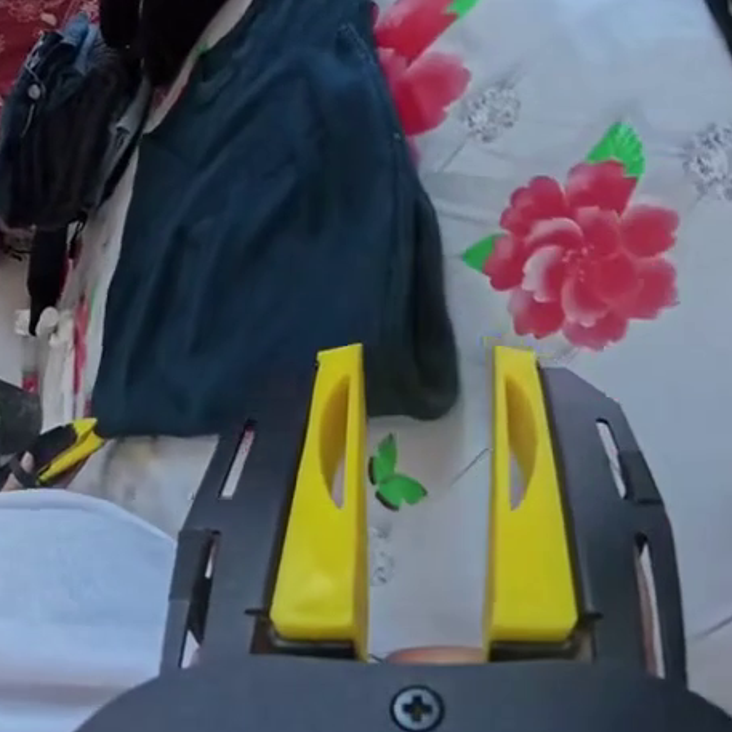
Q: How far from the camera would you say point (417, 112) is, in metres?
A: 0.255
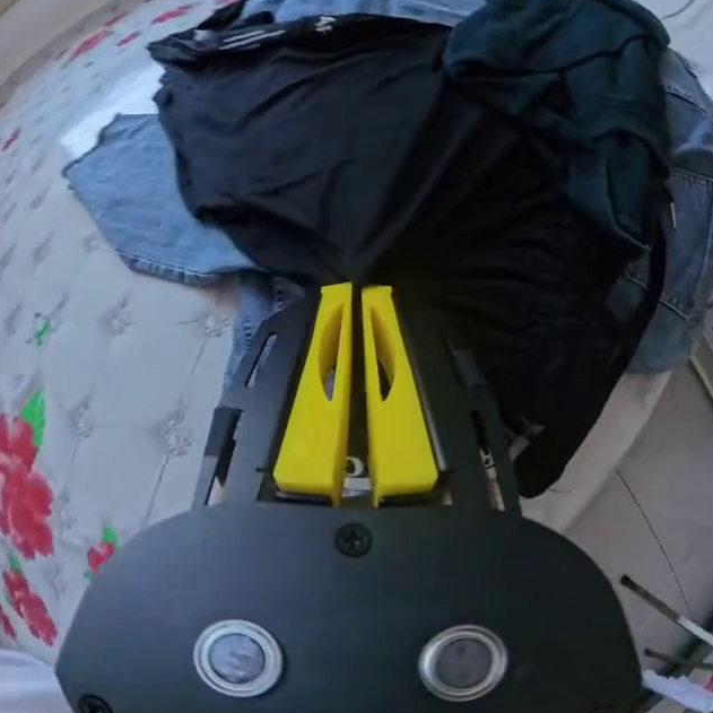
Q: How far from the camera would you say point (161, 254) is, in metres?
A: 0.314
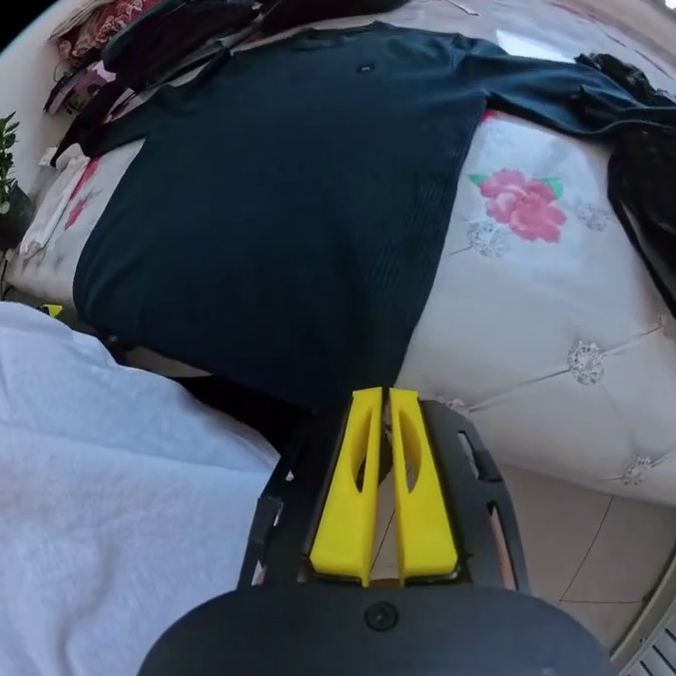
Q: How far from the camera would you say point (459, 158) is, in metres?
A: 0.235
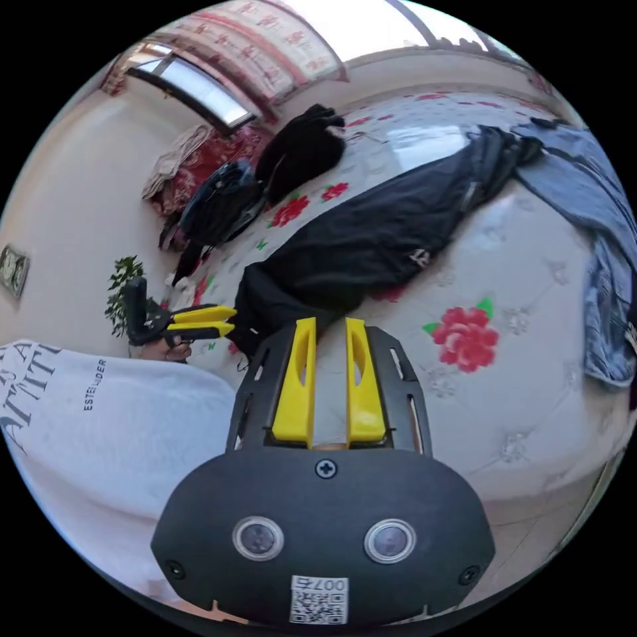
Q: How far from the camera would you say point (399, 317) is, in metres?
A: 0.253
